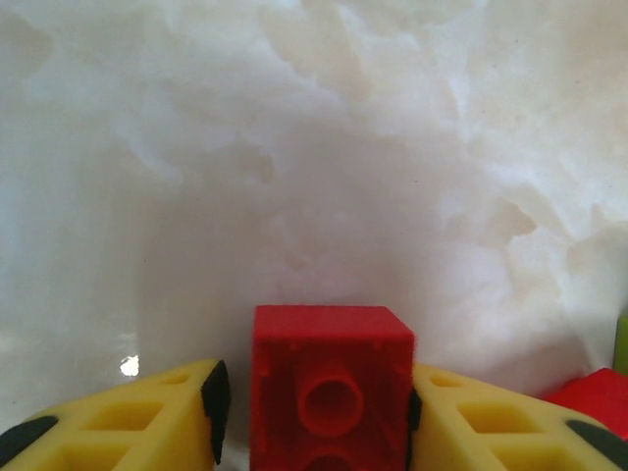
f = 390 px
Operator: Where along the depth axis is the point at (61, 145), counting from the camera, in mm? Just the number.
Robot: 85
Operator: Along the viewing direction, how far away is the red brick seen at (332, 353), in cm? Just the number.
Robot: 7.1
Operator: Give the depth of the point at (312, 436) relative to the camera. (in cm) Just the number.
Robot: 7.1
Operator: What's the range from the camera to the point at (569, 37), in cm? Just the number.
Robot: 9.4
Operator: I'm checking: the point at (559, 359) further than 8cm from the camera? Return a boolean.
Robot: true
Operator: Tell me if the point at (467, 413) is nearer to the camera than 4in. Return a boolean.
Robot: true
